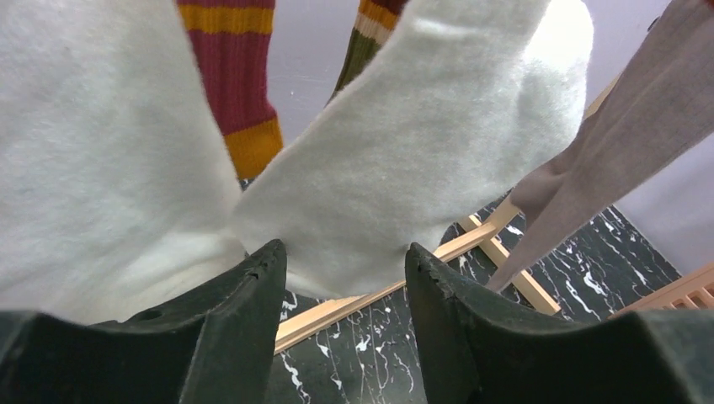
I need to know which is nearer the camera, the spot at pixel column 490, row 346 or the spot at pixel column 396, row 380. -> spot at pixel column 490, row 346
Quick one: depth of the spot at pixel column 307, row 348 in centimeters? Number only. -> 36.0
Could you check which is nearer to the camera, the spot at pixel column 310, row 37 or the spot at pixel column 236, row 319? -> spot at pixel column 236, row 319
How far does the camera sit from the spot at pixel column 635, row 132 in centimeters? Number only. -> 14.5
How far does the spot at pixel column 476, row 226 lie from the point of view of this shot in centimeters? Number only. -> 52.8
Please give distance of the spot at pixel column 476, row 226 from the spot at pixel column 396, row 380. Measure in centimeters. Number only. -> 25.7
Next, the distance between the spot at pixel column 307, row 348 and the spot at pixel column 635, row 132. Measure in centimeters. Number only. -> 31.7
